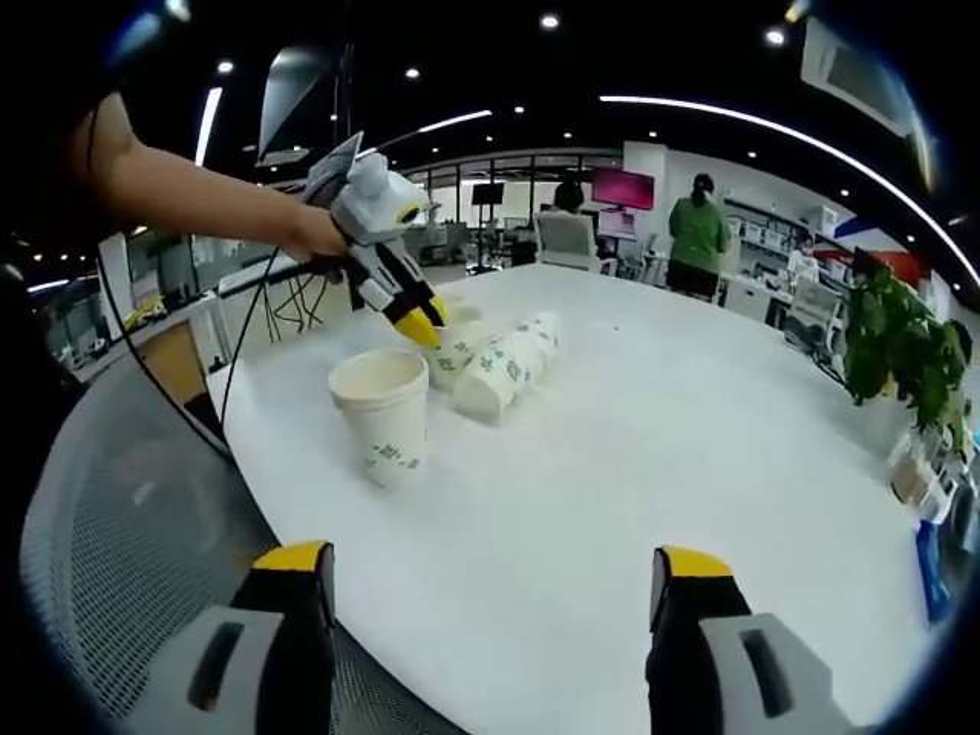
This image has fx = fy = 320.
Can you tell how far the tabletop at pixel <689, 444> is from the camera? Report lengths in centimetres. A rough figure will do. About 25 centimetres.
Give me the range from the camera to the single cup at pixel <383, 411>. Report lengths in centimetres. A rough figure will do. That's 19 centimetres.
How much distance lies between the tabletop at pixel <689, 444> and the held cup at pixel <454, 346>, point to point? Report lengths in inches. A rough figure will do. Close to 10 inches.
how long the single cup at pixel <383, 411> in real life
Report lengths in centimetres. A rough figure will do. 9 centimetres, roughly.
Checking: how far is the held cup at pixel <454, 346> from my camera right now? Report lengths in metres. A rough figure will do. 0.32 metres from the camera.
